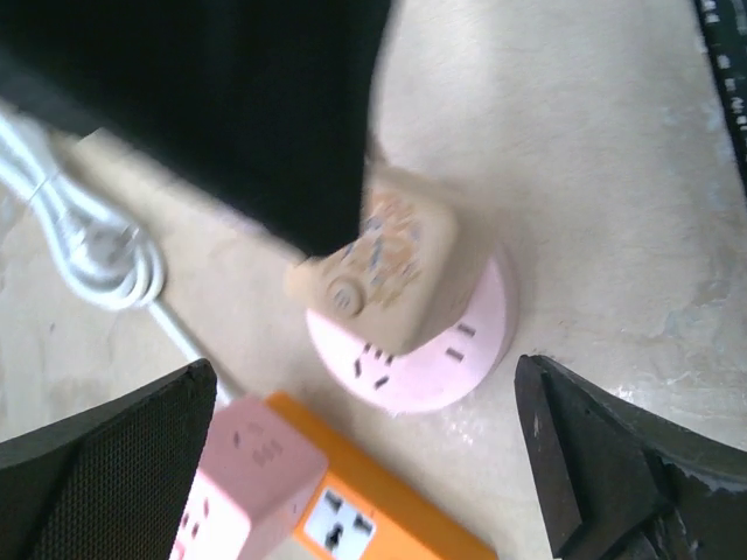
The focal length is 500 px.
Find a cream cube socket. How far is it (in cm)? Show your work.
Position in the image: (393, 285)
Edge pixels: (349, 332), (445, 188)
Size in the image = sqrt((445 - 349)^2 + (332 - 188)^2) = 173 px
Physical size: about 5.9 cm
Distance from the camera = focal length * physical size / size in the image = 500 * 5.9 / 173 = 17.1 cm
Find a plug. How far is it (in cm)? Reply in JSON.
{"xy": [263, 466], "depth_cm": 22.8}
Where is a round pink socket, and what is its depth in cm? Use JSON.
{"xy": [418, 382], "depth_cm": 23.3}
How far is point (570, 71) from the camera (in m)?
0.218
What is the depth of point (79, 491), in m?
0.080
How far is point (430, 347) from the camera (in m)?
0.226
